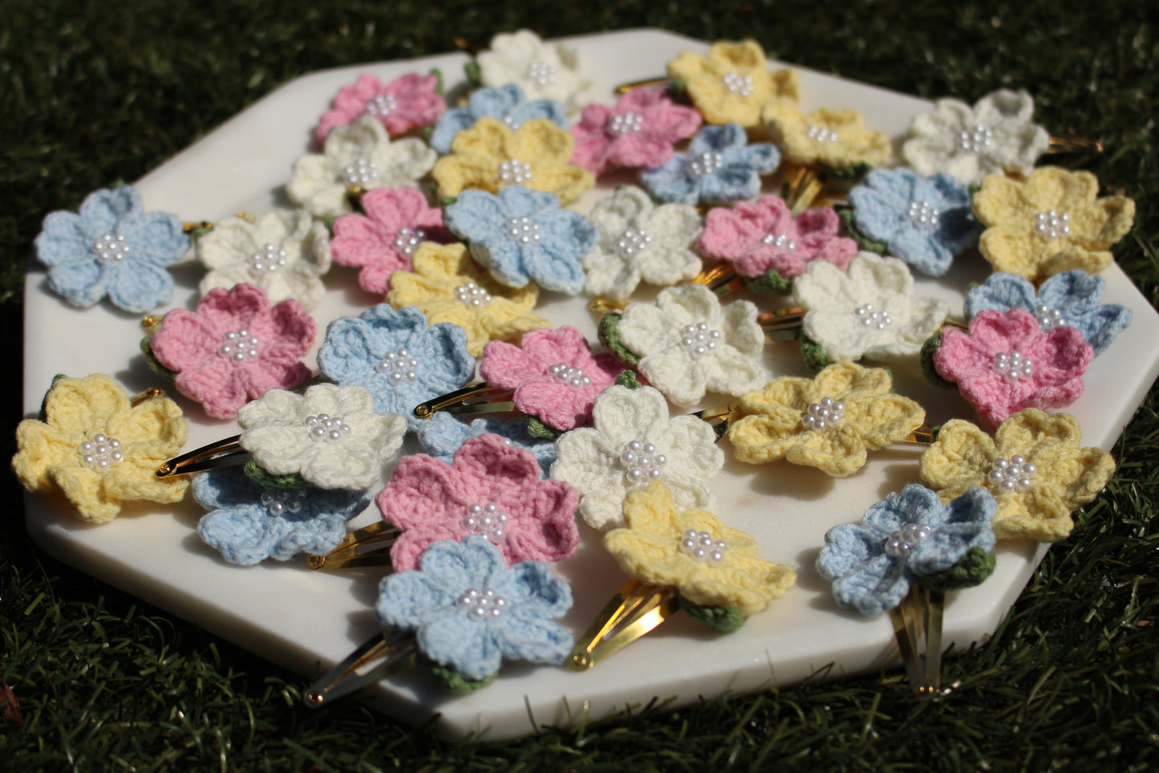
The scene depth at the gold metal clip located at (921, 638) is 0.326 meters.
The blue crochet flower located at (478, 607) has a depth from the camera of 0.323 meters.
The camera is separated from the white crochet flower located at (321, 435) by 0.346 meters.
The range from the camera to the yellow crochet flower located at (830, 437) is 0.358 meters.
The image puts the pink crochet flower located at (479, 502) at a depth of 0.342 meters.
From the viewpoint of this photo, point (873, 299) is 0.392 meters away.
Along the camera's viewing axis, point (512, 247) is 0.396 meters out.
Point (1019, 258) has a depth from the camera of 0.401 meters.
